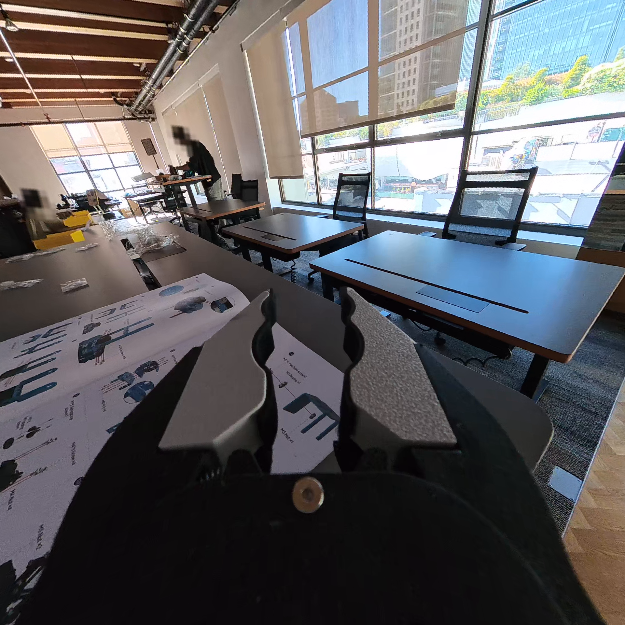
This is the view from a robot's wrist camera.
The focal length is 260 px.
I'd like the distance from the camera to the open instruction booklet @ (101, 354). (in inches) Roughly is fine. 11 in
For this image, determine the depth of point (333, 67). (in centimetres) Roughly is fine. 342 cm
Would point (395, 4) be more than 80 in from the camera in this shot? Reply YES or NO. YES
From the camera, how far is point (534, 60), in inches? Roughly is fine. 82 in
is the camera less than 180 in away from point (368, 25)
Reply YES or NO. YES
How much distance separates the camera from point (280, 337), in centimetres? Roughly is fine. 28 cm
